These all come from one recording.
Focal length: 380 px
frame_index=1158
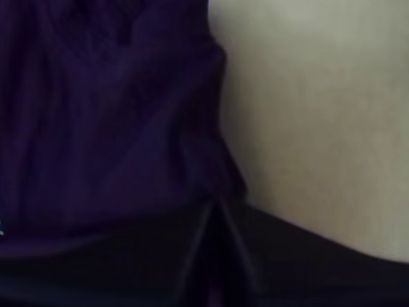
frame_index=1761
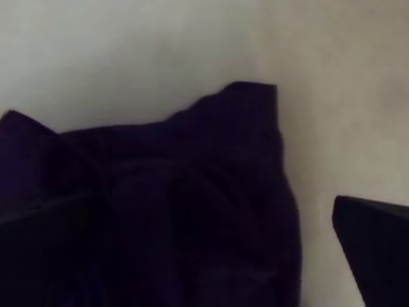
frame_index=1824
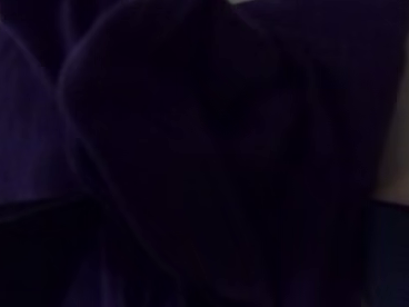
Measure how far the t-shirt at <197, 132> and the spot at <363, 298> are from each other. 2.5 inches.
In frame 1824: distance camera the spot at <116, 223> 3.4 inches.
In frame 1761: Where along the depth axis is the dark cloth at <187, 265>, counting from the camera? 5.3 inches.
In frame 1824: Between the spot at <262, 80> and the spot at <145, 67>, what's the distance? 1.1 inches.
